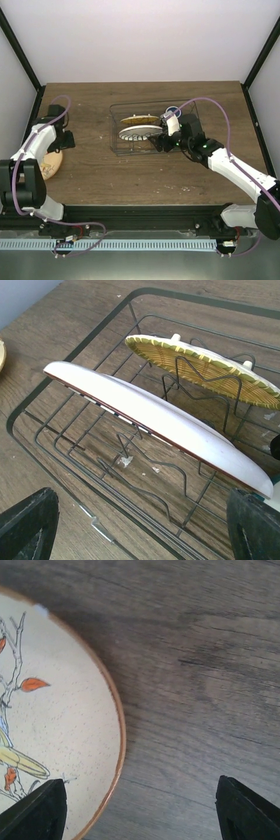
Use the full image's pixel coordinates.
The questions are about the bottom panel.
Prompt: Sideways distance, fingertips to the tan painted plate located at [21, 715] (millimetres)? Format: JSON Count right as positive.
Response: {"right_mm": -88}

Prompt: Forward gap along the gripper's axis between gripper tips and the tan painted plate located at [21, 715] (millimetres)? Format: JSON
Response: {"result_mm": 85}

